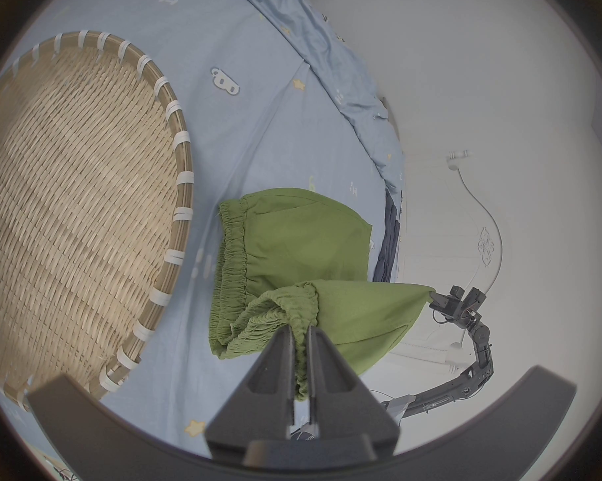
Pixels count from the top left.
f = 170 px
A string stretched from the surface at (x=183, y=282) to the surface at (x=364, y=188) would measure 560 mm.
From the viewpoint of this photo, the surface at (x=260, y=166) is 232 mm away.
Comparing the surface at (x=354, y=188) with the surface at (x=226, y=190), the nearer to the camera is the surface at (x=226, y=190).
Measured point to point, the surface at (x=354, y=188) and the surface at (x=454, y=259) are 846 mm apart.
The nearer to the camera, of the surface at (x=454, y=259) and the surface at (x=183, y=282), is the surface at (x=183, y=282).
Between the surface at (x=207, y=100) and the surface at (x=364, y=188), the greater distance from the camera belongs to the surface at (x=364, y=188).
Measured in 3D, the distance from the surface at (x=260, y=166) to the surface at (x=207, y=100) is 117 mm.
